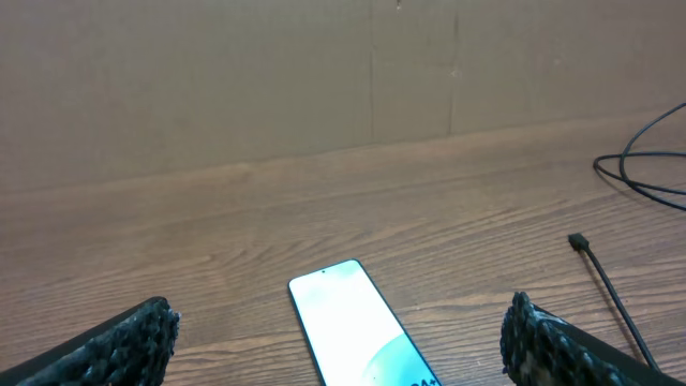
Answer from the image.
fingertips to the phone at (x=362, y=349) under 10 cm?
nope
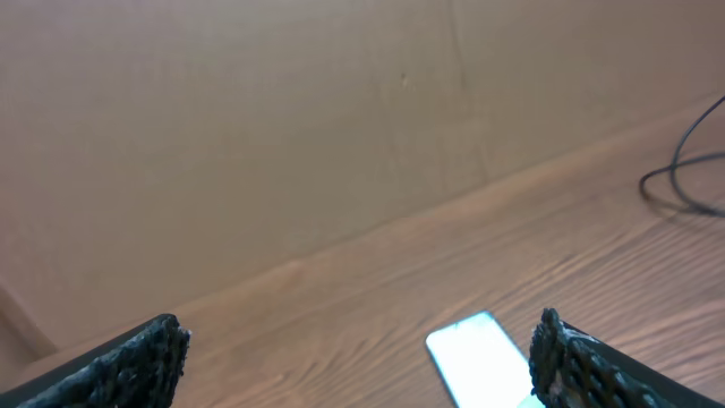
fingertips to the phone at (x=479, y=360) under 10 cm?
nope
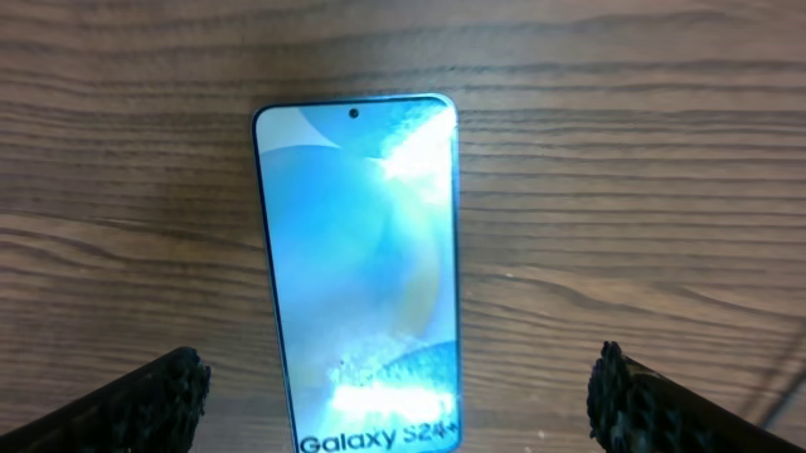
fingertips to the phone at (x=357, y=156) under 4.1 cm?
nope
